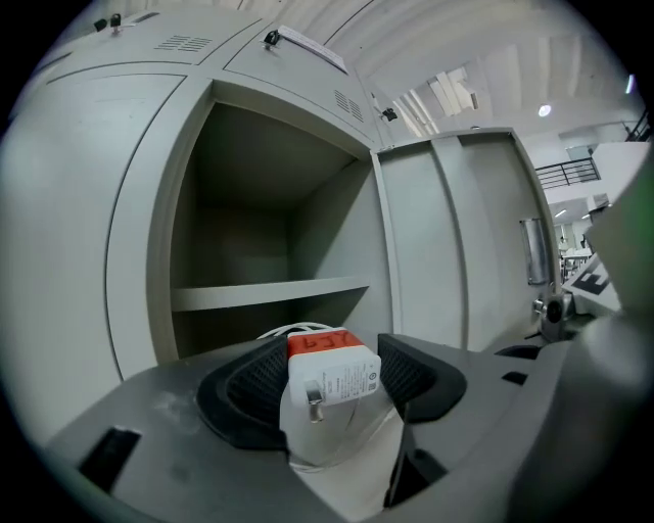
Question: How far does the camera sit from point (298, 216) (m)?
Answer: 0.475 m

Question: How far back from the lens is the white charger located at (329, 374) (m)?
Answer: 0.067 m

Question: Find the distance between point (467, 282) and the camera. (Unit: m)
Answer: 0.159 m

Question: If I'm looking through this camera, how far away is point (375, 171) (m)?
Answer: 0.221 m

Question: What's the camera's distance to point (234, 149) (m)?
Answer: 0.188 m

